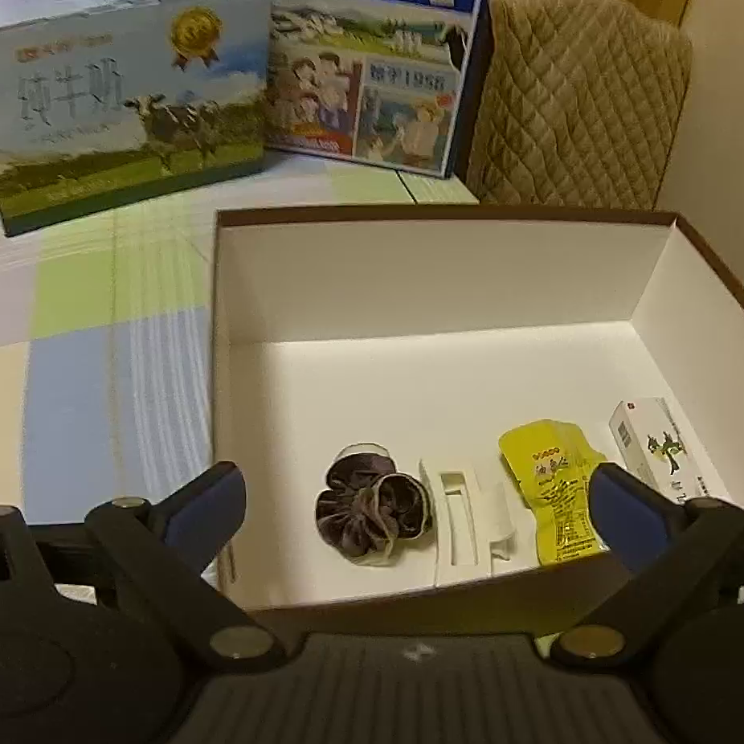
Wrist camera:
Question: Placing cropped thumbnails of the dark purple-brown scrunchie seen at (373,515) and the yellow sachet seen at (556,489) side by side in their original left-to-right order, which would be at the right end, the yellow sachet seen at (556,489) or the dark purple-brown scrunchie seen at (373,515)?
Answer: The yellow sachet.

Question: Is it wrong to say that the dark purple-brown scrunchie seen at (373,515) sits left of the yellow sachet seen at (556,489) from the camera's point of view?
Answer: No.

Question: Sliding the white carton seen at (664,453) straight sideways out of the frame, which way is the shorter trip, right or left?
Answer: Right.

